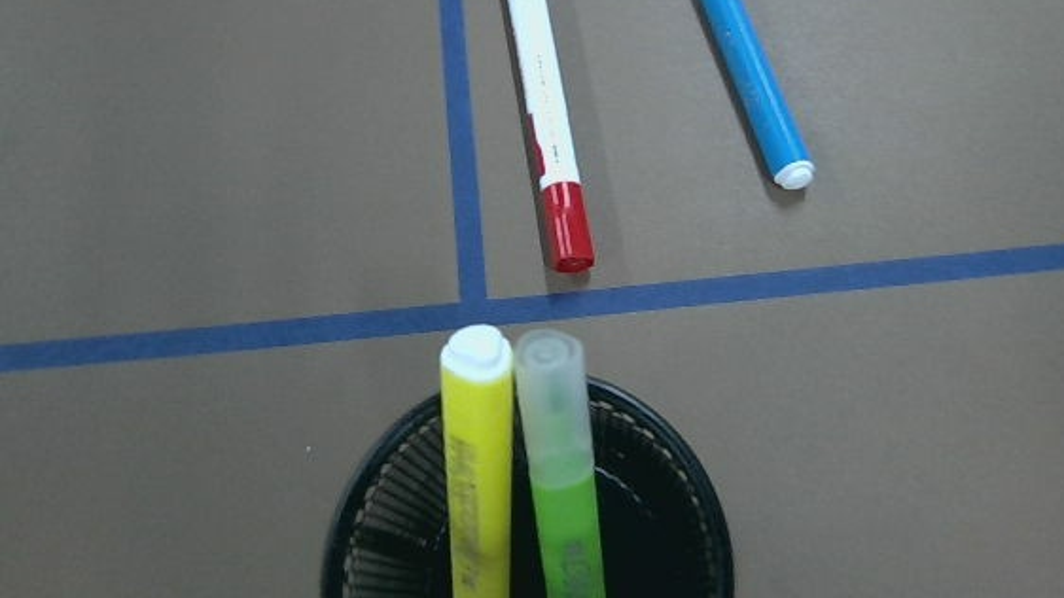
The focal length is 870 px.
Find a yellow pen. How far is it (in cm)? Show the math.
Location: (478, 354)
Edges: (449, 514), (510, 514)
Apparent size = 510 - 449 = 61 px
Physical size ≈ 1.4 cm
Distance from the camera = focal length * physical size / apparent size = 870 * 1.4 / 61 = 20.0 cm
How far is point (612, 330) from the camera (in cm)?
31.1
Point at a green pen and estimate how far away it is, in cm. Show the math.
Location: (549, 358)
Edges: (536, 520), (597, 514)
Apparent size = sqrt((597 - 536)^2 + (520 - 514)^2) = 61 px
Physical size ≈ 1.4 cm
Distance from the camera = focal length * physical size / apparent size = 870 * 1.4 / 61 = 20.0 cm
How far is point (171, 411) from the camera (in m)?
0.30
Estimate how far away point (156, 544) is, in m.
0.28
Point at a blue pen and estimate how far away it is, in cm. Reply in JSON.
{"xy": [788, 163], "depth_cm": 32.3}
